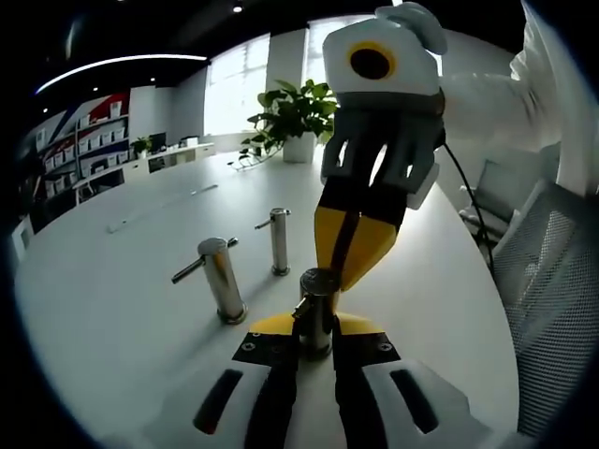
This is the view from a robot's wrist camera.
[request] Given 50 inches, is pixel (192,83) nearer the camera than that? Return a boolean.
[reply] false
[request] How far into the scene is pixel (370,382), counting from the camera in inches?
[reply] 1.9 inches
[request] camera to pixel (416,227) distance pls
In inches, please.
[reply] 11.5 inches
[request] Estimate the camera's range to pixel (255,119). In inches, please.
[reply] 26.2 inches
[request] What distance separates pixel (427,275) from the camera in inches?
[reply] 7.4 inches
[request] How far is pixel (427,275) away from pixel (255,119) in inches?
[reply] 29.9 inches
